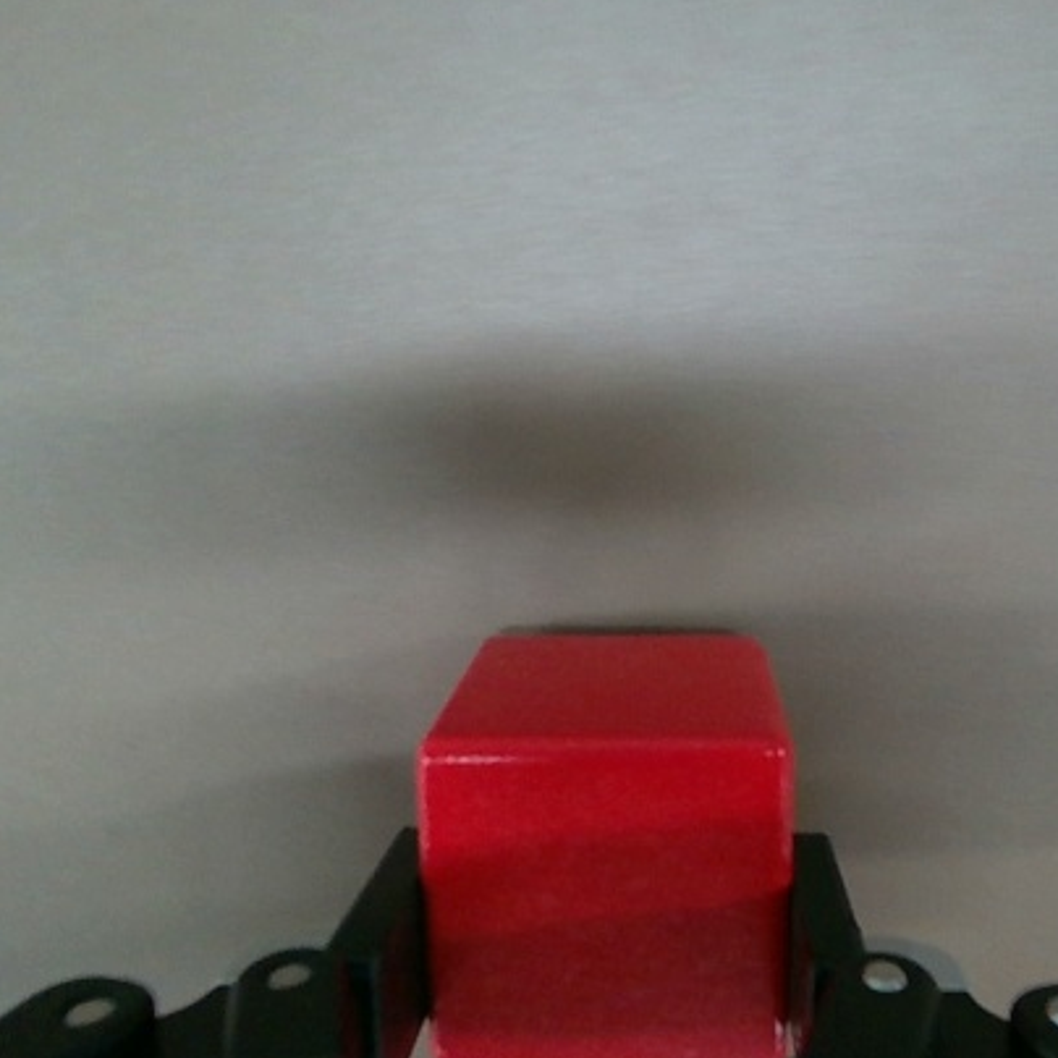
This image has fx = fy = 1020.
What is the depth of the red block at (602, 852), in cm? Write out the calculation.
Physical span: about 5.0 cm
Endpoints: (422, 852), (789, 852)
Span in pixels = 789 - 422 = 367 px
Depth = focal length * physical span / span in pixels = 1020 * 5.0 / 367 = 13.9 cm
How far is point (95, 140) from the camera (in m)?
0.168
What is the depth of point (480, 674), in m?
0.163
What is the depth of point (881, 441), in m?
0.182
